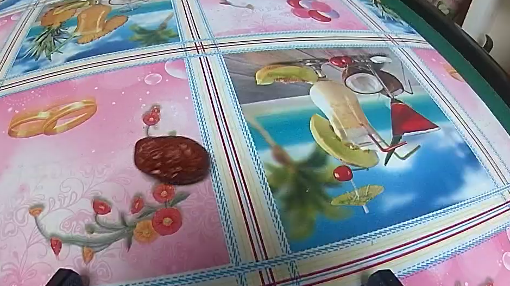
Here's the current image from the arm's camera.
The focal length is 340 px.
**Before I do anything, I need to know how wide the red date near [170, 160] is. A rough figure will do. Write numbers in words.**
Three centimetres

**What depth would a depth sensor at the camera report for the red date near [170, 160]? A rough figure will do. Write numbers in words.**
Fifteen centimetres

